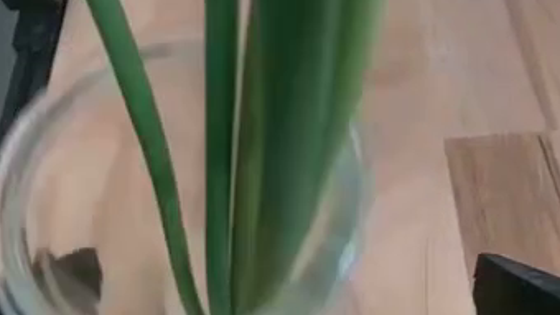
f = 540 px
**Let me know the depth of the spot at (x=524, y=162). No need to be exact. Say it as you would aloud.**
eight inches

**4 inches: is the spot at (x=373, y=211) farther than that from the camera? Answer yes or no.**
yes

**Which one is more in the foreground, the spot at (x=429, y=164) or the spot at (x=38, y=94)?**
the spot at (x=429, y=164)

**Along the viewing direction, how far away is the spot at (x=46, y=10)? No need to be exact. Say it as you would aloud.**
eleven inches

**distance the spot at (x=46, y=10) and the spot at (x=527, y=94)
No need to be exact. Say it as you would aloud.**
nine inches

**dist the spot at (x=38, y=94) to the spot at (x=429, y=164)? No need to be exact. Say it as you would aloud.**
seven inches

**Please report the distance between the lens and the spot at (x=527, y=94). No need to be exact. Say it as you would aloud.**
nine inches

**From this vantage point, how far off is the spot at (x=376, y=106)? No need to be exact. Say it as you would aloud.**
nine inches

